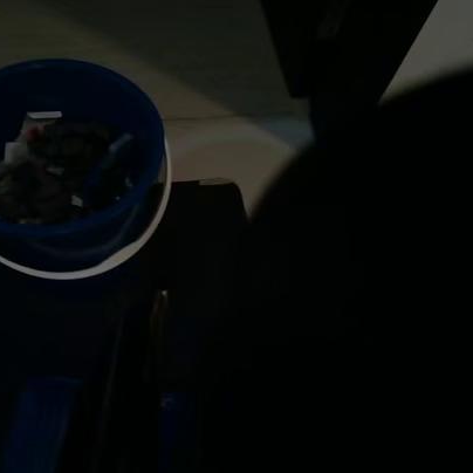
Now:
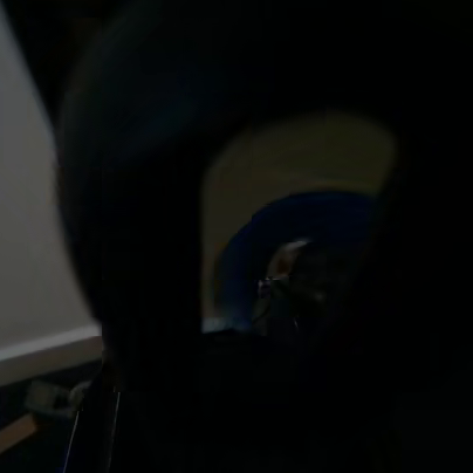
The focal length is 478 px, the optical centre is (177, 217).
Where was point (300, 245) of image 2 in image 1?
[52, 115]
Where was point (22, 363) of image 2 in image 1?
out of view
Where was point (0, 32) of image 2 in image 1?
out of view
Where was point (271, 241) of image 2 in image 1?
[18, 106]
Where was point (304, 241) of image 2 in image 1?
[58, 112]
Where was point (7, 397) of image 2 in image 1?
out of view
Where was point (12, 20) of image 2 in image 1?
out of view
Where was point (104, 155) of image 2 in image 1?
out of view
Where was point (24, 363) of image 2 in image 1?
out of view
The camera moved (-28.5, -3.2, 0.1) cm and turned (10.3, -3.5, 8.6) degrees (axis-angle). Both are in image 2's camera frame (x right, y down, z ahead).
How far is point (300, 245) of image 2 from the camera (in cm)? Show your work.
Match in image 1: (52, 115)
Lens distortion: small
Without the rotation = (52, 115) rotated by (-10.3, 3.5, -8.6) degrees = (78, 220)
Shift in x = 78 − 300 = -222 px
Pixels from centre = 78 − 177 = -99 px
Depth = (focal length × move right − pixels from centre × move ahead) / shift = (478 × (-28.5) − (-99) × 0.1) / (-222) = (-13623 − (-9.9)) / (-222) = -13613.1 / (-222) = 61.3 cm
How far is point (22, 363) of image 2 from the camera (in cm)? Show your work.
Match in image 1: out of view, so can't triangulate
Estimated depth ≈ 66.5 cm
